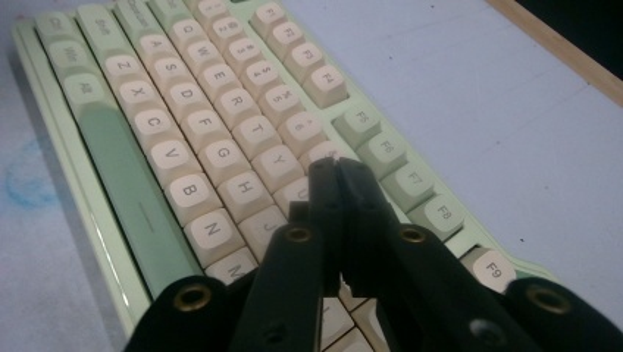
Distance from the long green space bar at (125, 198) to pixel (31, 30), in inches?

4.6 inches.

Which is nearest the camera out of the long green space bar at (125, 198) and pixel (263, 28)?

The long green space bar at (125, 198).

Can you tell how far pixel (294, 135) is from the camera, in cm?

14.4 centimetres.

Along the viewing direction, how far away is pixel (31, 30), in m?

0.160 metres.

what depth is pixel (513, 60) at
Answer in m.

0.282 metres.

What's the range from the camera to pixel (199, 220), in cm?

11.9 centimetres.

